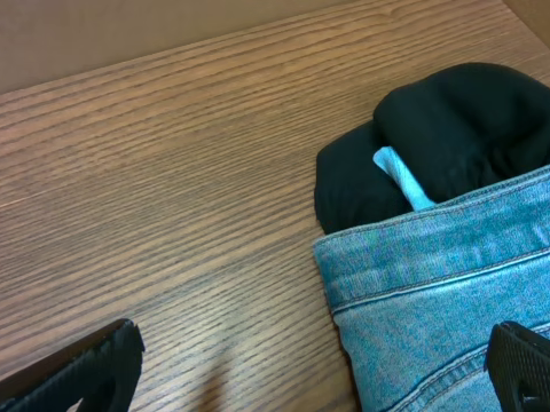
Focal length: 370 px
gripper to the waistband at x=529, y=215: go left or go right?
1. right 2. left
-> 1.
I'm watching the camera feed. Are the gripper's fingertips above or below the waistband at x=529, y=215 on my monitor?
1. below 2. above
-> 1.
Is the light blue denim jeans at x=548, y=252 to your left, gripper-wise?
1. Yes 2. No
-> 2.
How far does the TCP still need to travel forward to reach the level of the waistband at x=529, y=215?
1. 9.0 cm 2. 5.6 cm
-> 1.
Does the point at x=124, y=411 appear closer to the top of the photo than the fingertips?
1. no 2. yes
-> 1.
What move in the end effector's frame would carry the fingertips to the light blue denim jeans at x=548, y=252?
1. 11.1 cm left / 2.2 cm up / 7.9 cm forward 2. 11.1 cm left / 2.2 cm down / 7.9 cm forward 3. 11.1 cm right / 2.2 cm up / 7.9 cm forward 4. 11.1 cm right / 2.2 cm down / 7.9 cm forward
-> 4.
